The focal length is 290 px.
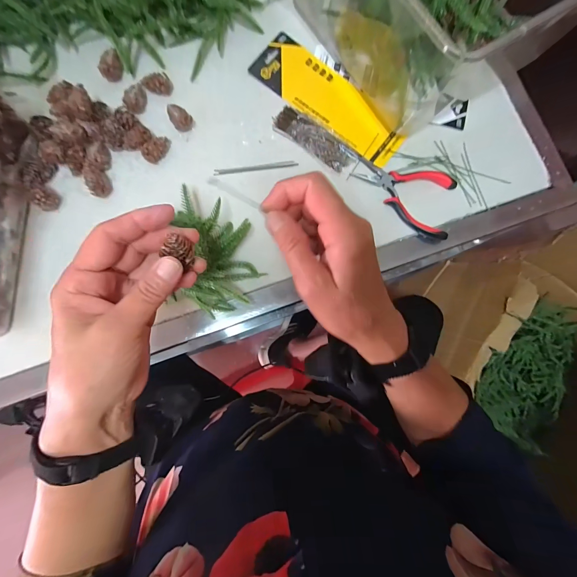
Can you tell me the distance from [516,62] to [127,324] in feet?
1.92

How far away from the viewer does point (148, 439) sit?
0.741 feet

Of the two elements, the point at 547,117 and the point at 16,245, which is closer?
the point at 16,245

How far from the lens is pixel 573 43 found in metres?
0.65

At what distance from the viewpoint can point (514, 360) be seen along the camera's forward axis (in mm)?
971

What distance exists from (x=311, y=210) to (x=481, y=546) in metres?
0.26

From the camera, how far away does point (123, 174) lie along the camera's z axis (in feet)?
1.18

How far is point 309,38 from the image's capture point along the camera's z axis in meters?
0.40

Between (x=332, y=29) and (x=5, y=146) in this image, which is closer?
(x=5, y=146)

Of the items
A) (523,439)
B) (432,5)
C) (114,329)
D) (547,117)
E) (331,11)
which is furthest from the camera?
(523,439)

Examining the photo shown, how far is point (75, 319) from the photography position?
172mm

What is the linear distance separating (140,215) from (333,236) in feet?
0.41

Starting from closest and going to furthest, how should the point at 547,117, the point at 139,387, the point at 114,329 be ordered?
the point at 114,329 → the point at 139,387 → the point at 547,117

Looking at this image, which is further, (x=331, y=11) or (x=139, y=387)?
(x=331, y=11)

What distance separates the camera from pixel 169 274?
18.9 cm

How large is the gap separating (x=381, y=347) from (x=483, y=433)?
0.493 ft

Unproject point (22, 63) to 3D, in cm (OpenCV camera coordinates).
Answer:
(-34.3, -29.0, 37.9)

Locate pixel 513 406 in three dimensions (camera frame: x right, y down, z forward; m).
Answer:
(0.784, 0.412, 1.025)

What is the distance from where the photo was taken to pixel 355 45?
39.8 cm

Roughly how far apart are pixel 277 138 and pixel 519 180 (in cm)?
32.2

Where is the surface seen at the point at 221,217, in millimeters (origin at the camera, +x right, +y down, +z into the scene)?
(-81, -86, 354)

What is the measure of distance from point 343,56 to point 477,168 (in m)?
0.23

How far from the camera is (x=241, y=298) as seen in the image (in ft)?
1.04
